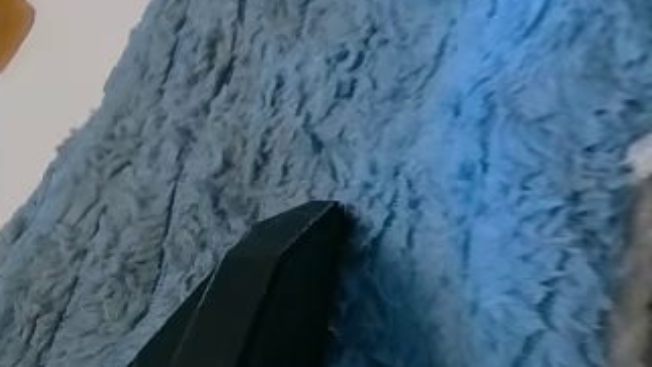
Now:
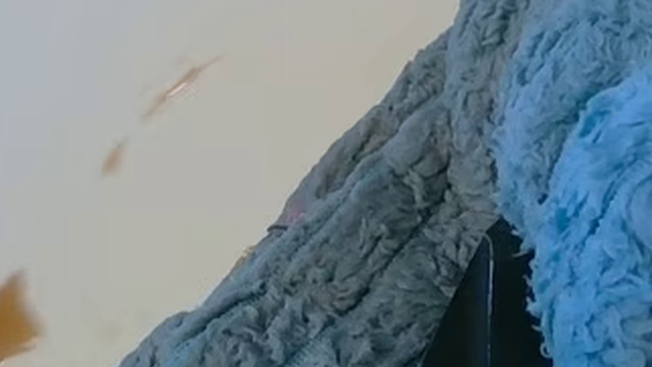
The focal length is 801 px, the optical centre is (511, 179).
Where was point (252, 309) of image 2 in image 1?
moved
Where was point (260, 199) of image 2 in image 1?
out of view
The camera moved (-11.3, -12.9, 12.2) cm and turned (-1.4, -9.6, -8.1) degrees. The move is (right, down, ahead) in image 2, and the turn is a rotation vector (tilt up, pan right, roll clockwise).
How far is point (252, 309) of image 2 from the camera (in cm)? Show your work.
In image 1: it moved, so can't triangulate
Depth ≈ 11.1 cm
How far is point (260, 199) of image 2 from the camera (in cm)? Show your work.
In image 1: out of view, so can't triangulate
Depth ≈ 16.7 cm
